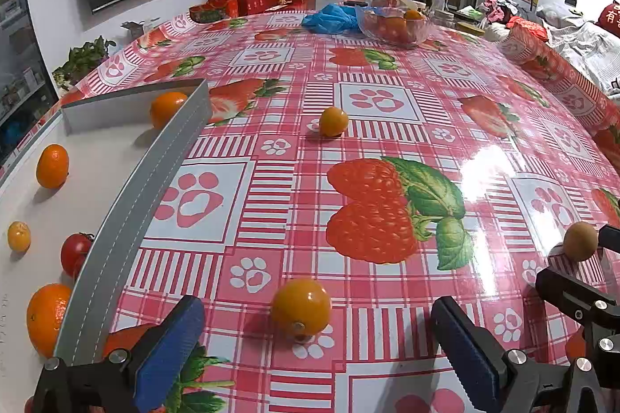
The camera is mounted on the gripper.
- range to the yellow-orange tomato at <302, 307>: 9.6 centimeters.
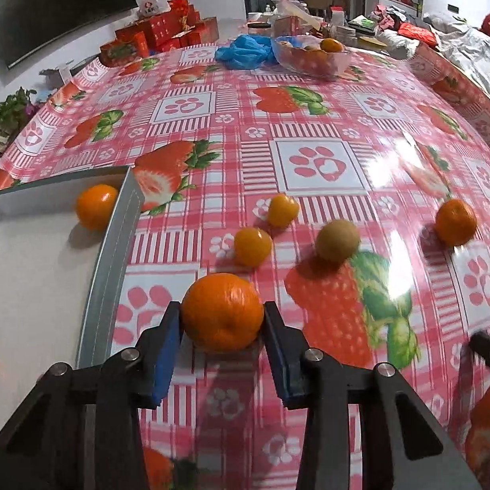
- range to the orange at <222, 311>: 10.0 centimeters.
